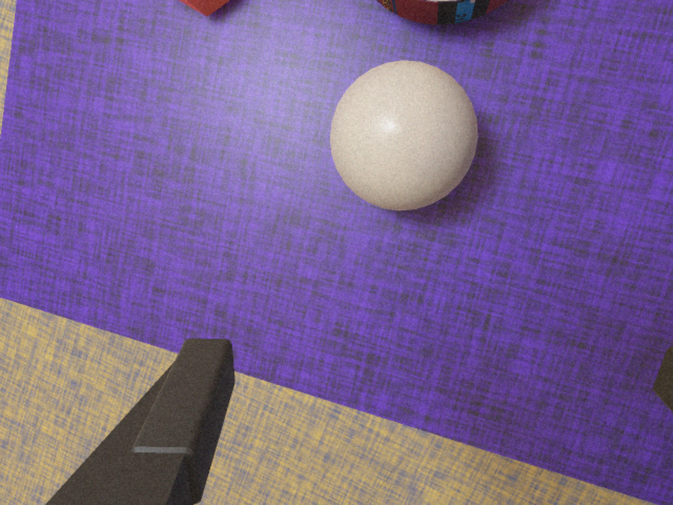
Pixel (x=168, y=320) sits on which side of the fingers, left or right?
Left.
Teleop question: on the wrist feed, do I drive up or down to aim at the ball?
Up.
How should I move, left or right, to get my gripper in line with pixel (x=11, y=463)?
Left.
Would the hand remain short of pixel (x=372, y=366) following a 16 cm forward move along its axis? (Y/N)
N.
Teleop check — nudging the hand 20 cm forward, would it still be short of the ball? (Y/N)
N.
